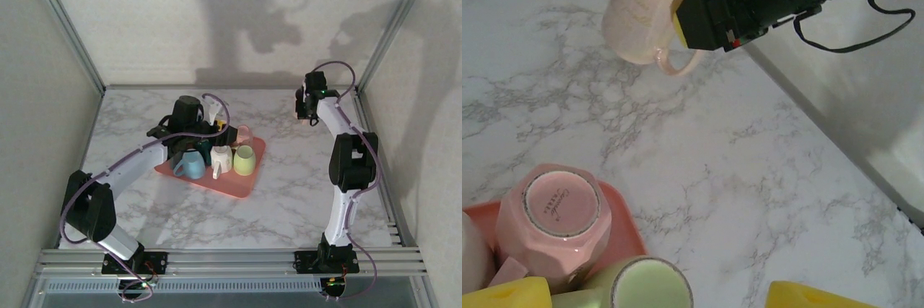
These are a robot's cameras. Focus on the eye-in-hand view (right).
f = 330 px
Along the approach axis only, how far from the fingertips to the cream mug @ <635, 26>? 0.330m.
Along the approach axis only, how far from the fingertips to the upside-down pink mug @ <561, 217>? 0.097m.
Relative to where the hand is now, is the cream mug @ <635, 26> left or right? Left.
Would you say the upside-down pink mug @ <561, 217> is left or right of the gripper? Left.
